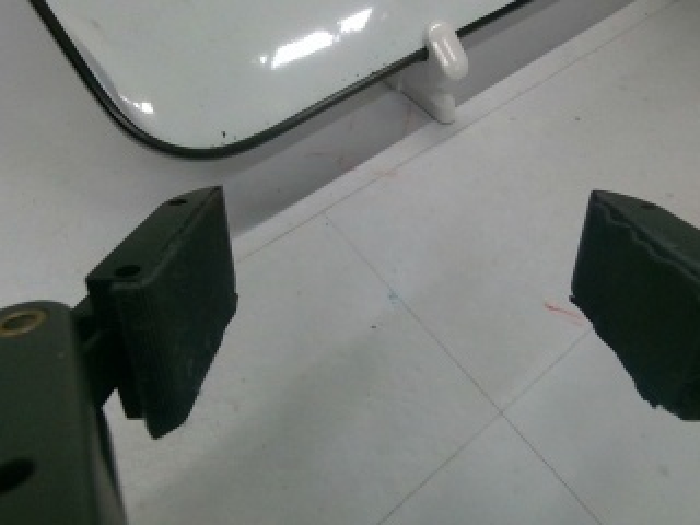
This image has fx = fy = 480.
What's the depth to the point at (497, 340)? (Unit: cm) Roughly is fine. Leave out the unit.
15

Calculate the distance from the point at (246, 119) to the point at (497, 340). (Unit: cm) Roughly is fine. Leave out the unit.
11

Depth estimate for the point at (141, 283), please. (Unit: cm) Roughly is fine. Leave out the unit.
7

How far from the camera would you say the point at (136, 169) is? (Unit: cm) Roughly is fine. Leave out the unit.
19

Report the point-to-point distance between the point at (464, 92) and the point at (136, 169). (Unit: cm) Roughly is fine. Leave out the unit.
14

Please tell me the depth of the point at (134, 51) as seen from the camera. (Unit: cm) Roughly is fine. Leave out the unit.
14

